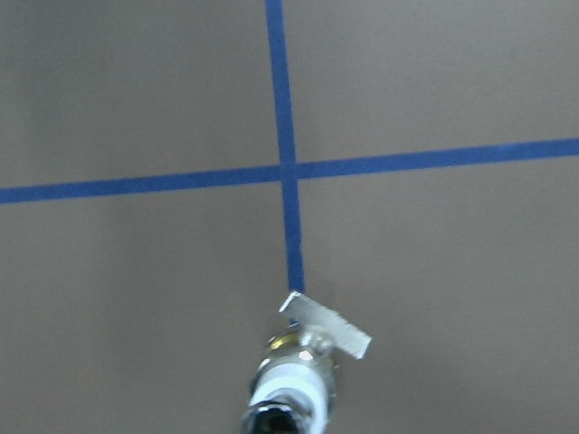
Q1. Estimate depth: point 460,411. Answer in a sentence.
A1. The scene depth at point 460,411 is 0.309 m.

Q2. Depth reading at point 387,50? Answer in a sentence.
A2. The depth of point 387,50 is 0.310 m.

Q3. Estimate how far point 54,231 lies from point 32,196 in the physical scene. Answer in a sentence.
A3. The distance separating point 32,196 and point 54,231 is roughly 0.029 m.

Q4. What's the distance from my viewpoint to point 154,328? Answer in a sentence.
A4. From where the picture was taken, point 154,328 is about 0.333 m away.

